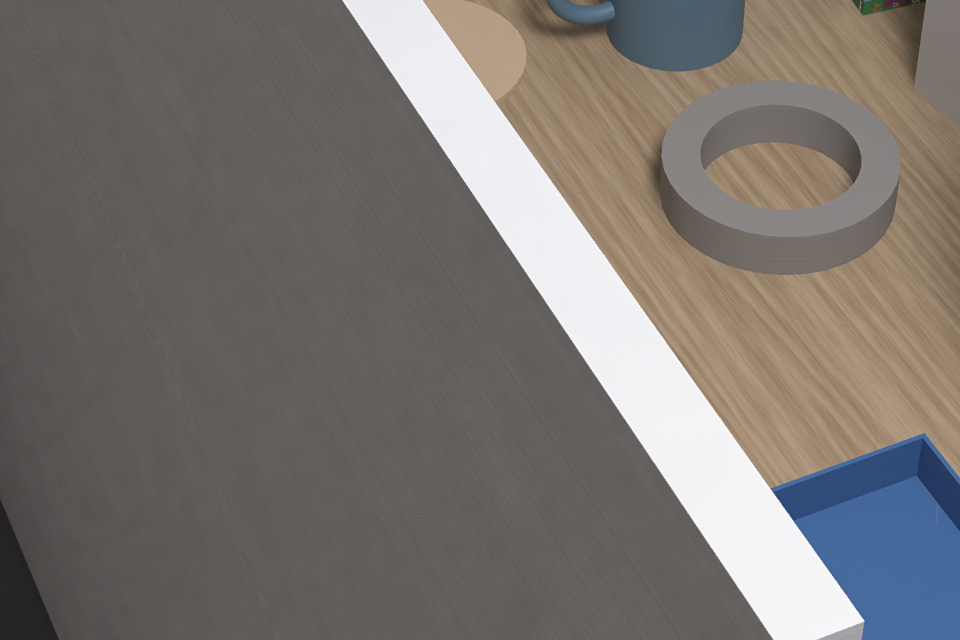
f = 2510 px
> quick q: the point at [877, 199] under 200 cm from the cam? (yes/no)
yes
> Of the point at [893, 541] and the point at [889, 84], which sits deeper in the scene?
the point at [889, 84]
> Let me know the depth of the point at [472, 26].
129.3 cm
> Nearer to camera: the point at [885, 535], or the point at [95, 420]?
the point at [885, 535]
> From where this photo was taken, how far away is the point at [406, 597]?
84.1 cm
